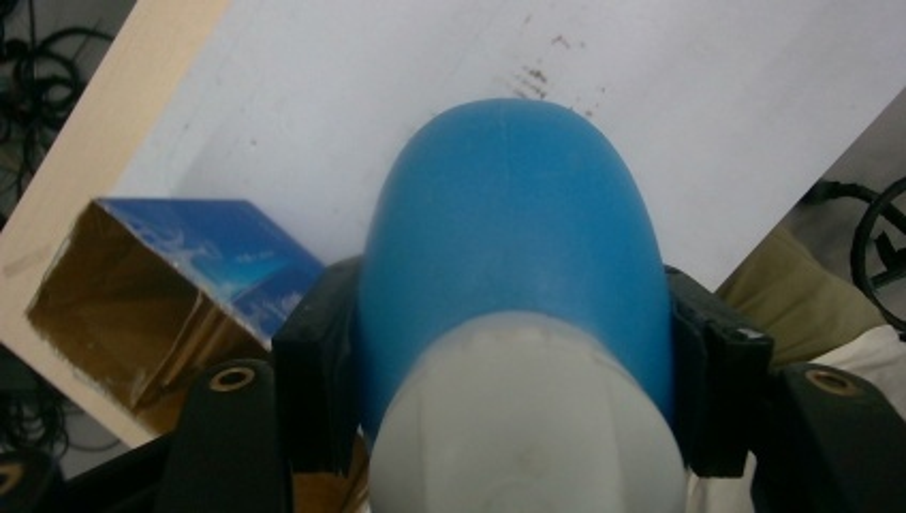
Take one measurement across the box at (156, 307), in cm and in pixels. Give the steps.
Real size ≈ 17.8 cm
Opposite edges: (96, 386), (237, 201)
Apparent size = √((237 − 96)² + (386 − 201)²) = 233 px
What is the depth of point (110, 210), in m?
0.280
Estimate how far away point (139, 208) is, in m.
0.303
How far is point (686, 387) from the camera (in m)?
0.081
